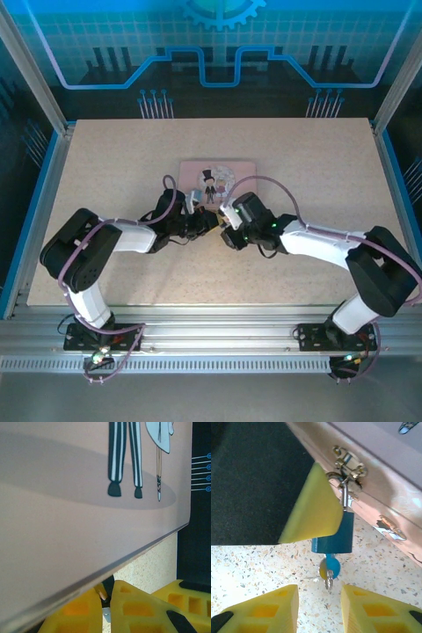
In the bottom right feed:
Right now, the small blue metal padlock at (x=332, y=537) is 31 millimetres from the gripper tips.
